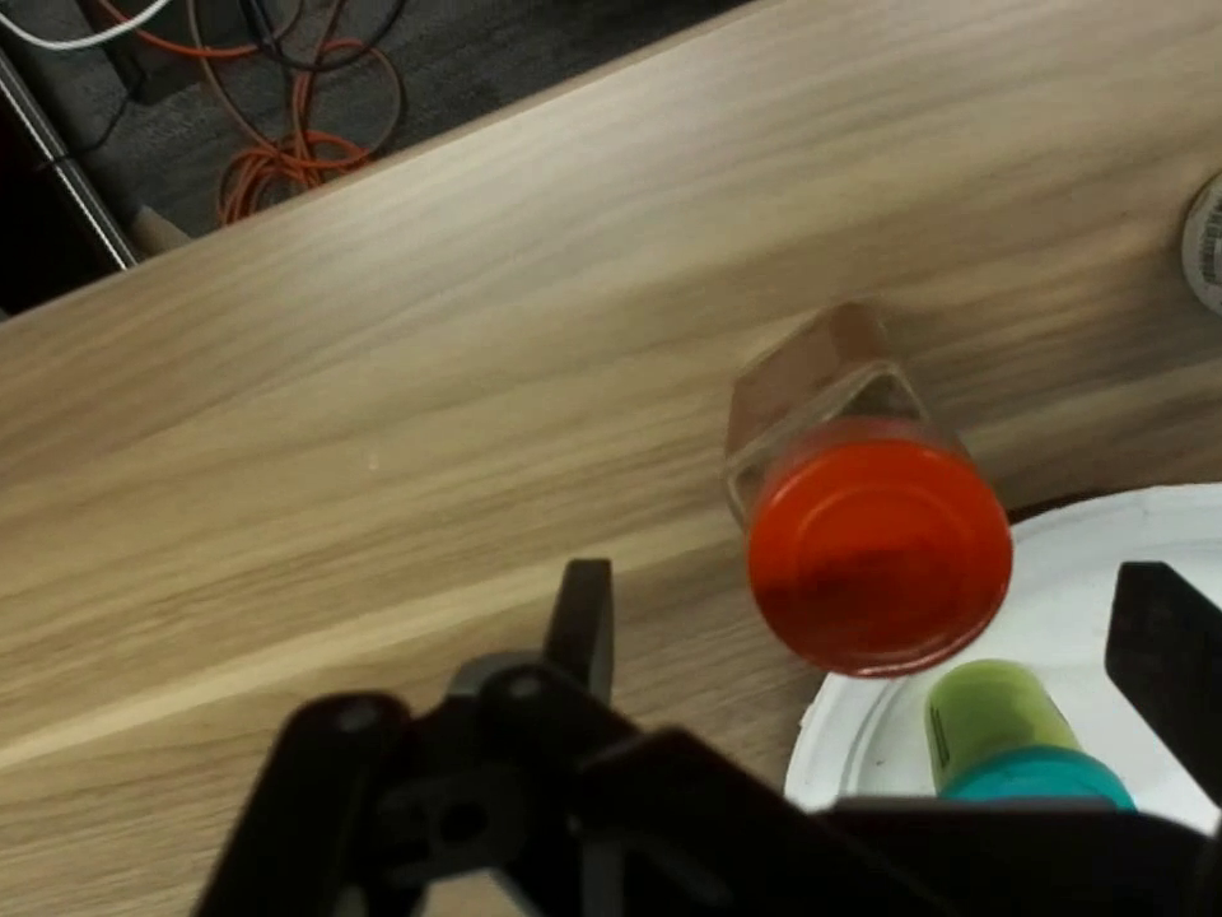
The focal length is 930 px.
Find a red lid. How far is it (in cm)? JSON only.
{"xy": [880, 539], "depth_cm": 15.3}
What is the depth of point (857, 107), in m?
0.230
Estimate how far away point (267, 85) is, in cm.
128.0
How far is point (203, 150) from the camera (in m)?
1.314
